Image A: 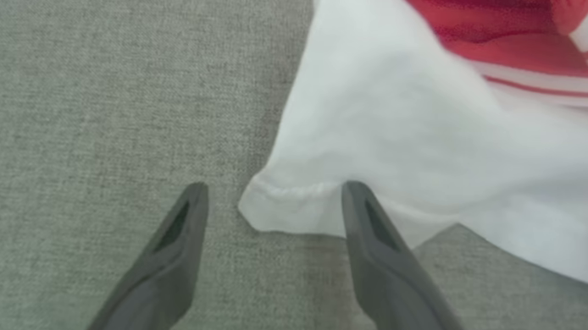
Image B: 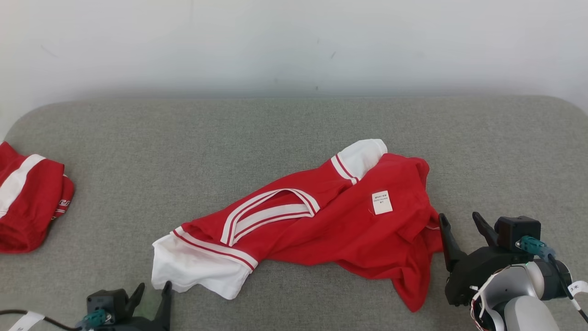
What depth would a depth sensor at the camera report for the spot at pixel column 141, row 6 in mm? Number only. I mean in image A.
153
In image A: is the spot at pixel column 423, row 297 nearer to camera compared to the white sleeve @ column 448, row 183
Yep.
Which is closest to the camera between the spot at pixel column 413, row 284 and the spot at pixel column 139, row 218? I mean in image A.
spot at pixel column 413, row 284
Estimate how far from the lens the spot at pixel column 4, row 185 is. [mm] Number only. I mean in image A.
112
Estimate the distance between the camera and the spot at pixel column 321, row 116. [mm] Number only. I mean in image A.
98
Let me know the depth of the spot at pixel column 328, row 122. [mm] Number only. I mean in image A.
99
